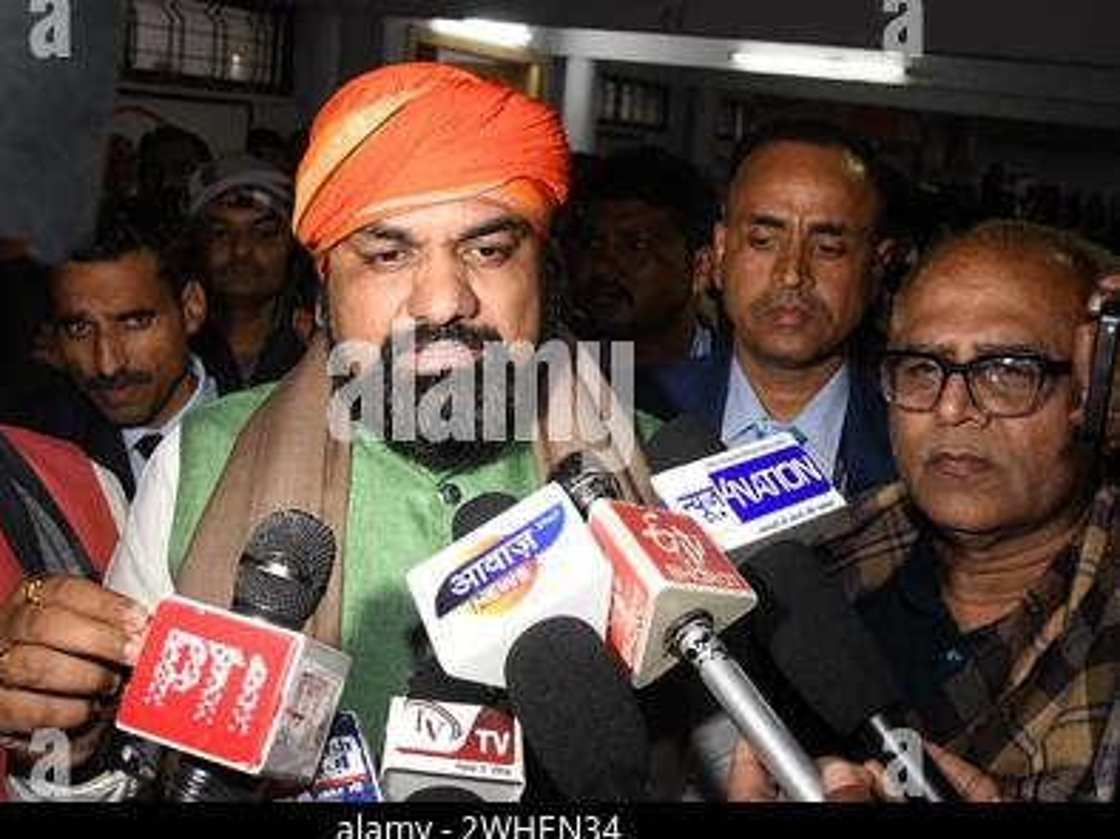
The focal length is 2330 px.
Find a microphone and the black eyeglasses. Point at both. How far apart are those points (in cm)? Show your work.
Microphone: pixel (680, 612), depth ≈ 124.0 cm
Black eyeglasses: pixel (979, 379), depth ≈ 162.3 cm
Offset in the image plane ≈ 27.5 cm
Depth offset = 162.3 − 124.0 = 38.3 cm
Distance = √(offset in the image plane² + depth offset²) = √(27.5² + 38.3²) = 47.2 cm
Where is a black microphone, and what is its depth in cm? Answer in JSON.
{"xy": [274, 601], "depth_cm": 129.2}
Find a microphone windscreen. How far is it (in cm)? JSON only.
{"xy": [820, 638], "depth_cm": 135.8}
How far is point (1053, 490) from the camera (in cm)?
160.8
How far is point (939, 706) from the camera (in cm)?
157.3
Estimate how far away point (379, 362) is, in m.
1.72
